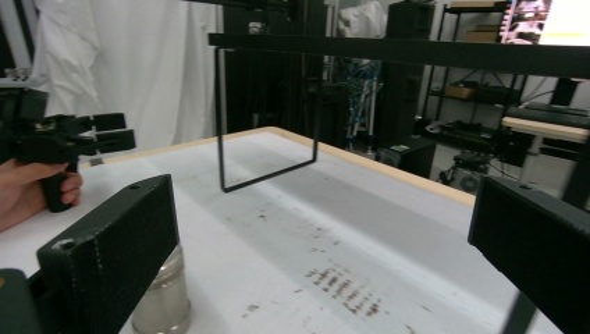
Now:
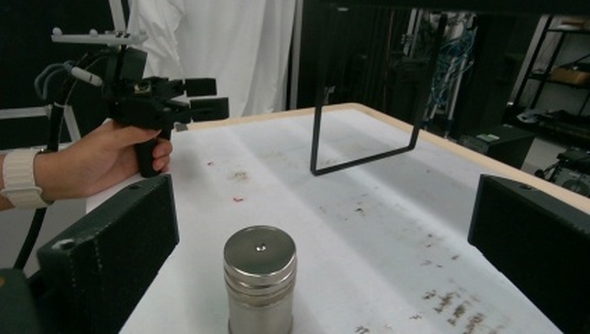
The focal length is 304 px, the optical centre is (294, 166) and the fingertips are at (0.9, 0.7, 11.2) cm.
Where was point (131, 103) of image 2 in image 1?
[33, 141]
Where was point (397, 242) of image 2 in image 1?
[290, 238]
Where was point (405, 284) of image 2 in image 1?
[293, 268]
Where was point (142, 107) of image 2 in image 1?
[45, 144]
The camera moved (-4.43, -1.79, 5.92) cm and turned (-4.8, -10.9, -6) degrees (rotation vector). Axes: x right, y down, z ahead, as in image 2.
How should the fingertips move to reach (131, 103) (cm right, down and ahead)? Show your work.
Same point in image 1: (33, 141)
Lens distortion: small
Without the rotation = (33, 141) rotated by (4.8, 10.9, 6) degrees = (122, 99)
Disparity in x = 122 - 131 = -9 px, too small to triangulate
Estimated depth ≈ 29.6 cm
Right of the camera ≈ -16.1 cm
Down from the camera ≈ -6.1 cm
From the fingertips = (right, down, depth) - fingertips = (-16.1, -6.1, 29.6) - (0.9, 0.7, 11.2) = (-17.0, -6.8, 18.4) cm
Is that point where the fingertips would close? no
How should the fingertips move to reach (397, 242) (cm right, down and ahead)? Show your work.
Same point in image 1: (290, 238)
Lens distortion: small
Without the rotation = (290, 238) rotated by (4.8, 10.9, 6) degrees = (342, 215)
Disparity in x = 342 - 397 = -55 px
Pixels from centre = 342 - 294 = 48 px
Depth = (focal length · move right - pixels from centre · move ahead) / disparity = (304 · (-4.43) - 48 · 5.92) / (-55) = (-1346.72 - 284.16) / (-55) = -1630.88 / (-55) = 29.7 cm
Right of the camera = (x - centre x) · depth / focal length = (397 - 294) · 29.7 / 304 = 10.1 cm
Down from the camera = (y - centre y) · depth / focal length = (242 - 166) · 29.7 / 304 = 7.4 cm
From the fingertips = (right, down, depth) - fingertips = (10.1, 7.4, 29.7) - (0.9, 0.7, 11.2) = (9.2, 6.7, 18.5) cm
Is that point where the fingertips would close? no
